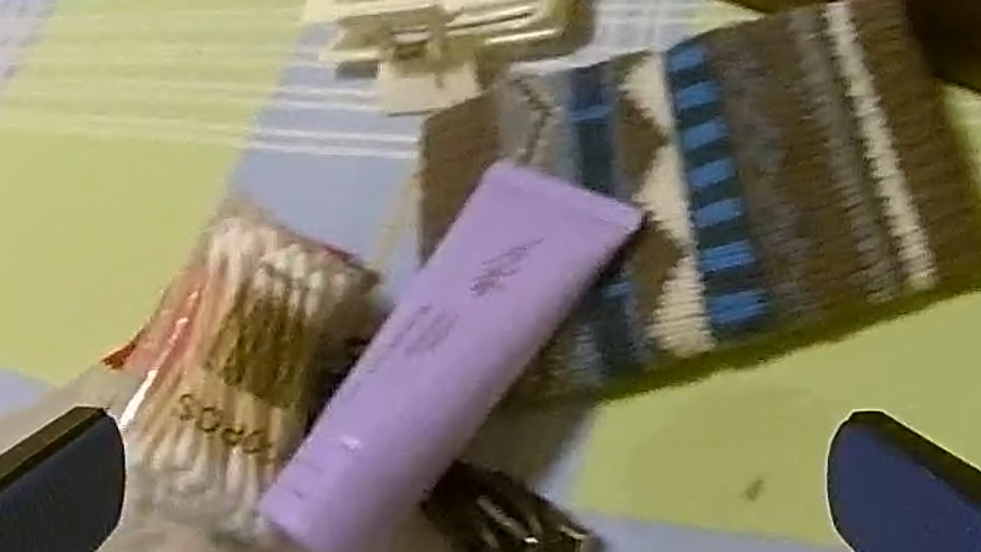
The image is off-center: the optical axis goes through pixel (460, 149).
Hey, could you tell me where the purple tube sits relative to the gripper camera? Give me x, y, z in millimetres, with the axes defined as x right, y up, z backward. (13, -19, -262)
